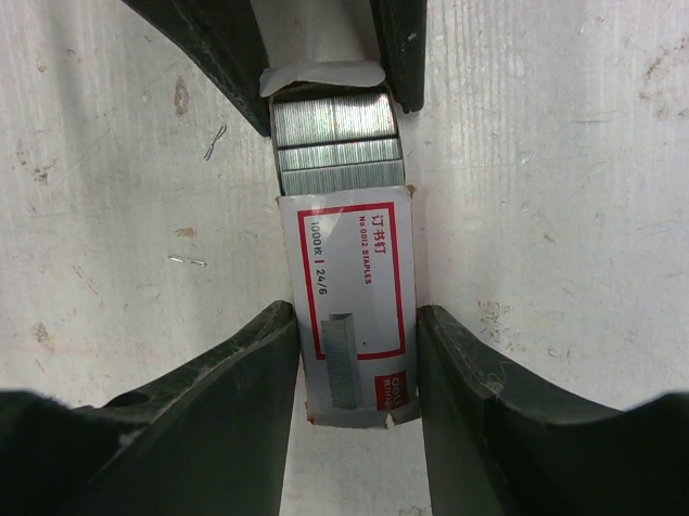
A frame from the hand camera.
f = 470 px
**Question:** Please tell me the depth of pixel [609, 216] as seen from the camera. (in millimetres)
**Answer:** The camera is 138 millimetres from pixel [609, 216].

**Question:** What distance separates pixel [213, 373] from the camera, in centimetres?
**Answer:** About 8.9 centimetres.

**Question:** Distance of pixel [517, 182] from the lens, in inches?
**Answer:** Its depth is about 5.5 inches.

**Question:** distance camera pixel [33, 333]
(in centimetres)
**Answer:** Roughly 16.8 centimetres from the viewpoint.

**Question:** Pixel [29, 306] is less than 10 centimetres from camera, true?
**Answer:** No.

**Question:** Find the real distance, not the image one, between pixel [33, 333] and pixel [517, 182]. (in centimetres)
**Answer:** ~17.1 centimetres

